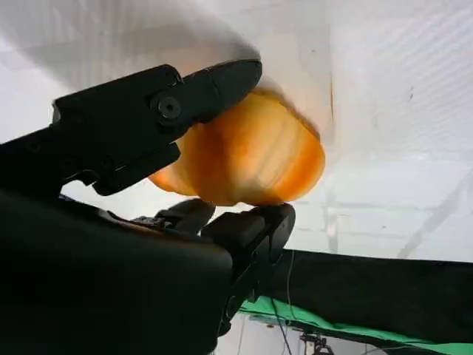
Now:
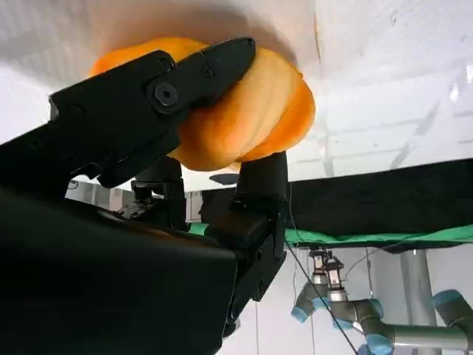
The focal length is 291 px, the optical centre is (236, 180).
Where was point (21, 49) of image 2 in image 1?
[49, 56]
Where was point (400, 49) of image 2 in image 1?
[416, 127]
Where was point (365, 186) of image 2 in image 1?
[371, 273]
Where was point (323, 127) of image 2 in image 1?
[331, 197]
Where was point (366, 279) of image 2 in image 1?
out of view
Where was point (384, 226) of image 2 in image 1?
[387, 322]
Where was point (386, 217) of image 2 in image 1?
[390, 313]
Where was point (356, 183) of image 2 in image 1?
[362, 268]
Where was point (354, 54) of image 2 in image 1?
[368, 123]
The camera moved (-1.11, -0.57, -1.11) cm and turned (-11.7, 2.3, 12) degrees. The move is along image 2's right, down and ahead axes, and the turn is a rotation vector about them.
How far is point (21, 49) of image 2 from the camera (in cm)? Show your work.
In image 1: (49, 56)
Lens distortion: small
With the camera's turn undone = (49, 56) rotated by (11.7, -2.3, -12) degrees = (-21, 24)
Shift in x = -21 - 21 = -42 px
Pixels from centre = -21 - 236 = -257 px
Depth = (focal length × move right - pixels from centre × move ahead) / shift = (291 × (-1.11) - (-257) × (-1.11)) / (-42) = (-323.01 - 285.27) / (-42) = -608.28 / (-42) = 14.5 cm
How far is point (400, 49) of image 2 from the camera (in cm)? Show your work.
In image 1: (416, 127)
Lens distortion: small
With the camera's turn undone = (416, 127) rotated by (11.7, -2.3, -12) degrees = (391, 27)
Shift in y = 27 - 49 = -22 px
Pixels from centre = 27 - 180 = -153 px
Depth = (focal length × move down - pixels from centre × move ahead) / shift = (291 × (-0.57) - (-153) × (-1.11)) / (-22) = (-165.87 - 169.83) / (-22) = -335.7 / (-22) = 15.3 cm
